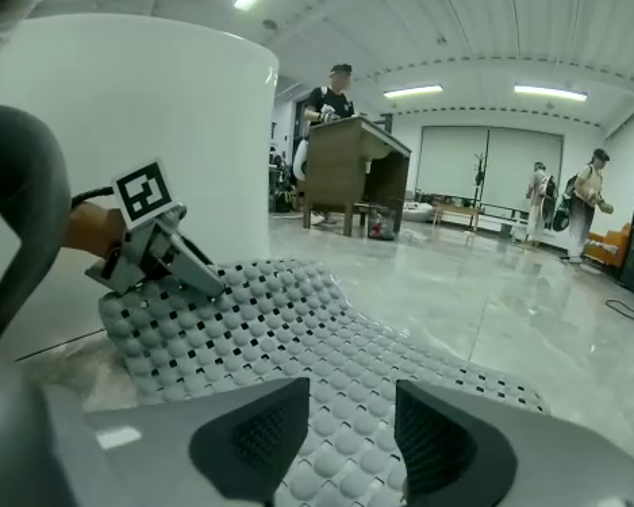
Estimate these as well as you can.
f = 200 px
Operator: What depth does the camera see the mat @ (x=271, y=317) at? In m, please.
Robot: Maybe 0.296 meters.
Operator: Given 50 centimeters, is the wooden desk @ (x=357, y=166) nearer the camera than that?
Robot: no
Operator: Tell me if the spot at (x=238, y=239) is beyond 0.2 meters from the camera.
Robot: yes
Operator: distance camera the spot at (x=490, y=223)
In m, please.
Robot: It's roughly 3.332 meters from the lens.
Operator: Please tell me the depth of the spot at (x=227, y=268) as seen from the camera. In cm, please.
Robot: I'd say 29.7 centimeters.
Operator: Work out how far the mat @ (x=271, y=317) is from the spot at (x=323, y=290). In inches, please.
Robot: Roughly 4.4 inches.
